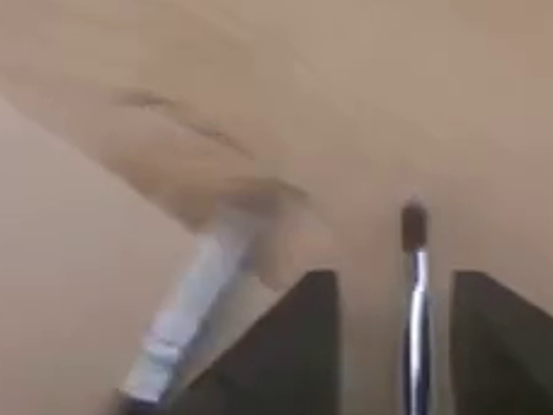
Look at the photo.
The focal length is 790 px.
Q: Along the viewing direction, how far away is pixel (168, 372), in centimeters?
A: 11.8 centimeters
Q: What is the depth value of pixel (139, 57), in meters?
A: 0.133 meters
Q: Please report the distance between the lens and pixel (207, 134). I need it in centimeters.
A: 12.8 centimeters
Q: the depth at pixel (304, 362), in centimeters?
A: 7.7 centimeters
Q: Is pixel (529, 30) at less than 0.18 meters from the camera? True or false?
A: true
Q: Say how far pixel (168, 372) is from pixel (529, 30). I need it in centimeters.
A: 8.1 centimeters
